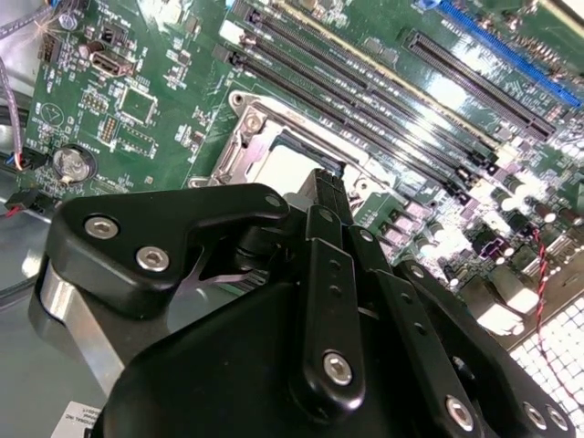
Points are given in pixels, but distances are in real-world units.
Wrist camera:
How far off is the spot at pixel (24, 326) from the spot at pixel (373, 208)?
7.4 in or so.

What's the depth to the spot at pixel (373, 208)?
8.5 in.

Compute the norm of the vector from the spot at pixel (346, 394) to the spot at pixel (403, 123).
That's roughly 6.3 in.

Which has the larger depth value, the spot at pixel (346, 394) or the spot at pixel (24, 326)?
The spot at pixel (24, 326) is deeper.

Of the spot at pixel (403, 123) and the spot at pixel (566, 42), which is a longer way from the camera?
It would be the spot at pixel (403, 123).

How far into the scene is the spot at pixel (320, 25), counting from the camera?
6.7 in, roughly.

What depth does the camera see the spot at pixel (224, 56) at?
Close to 6.3 in.

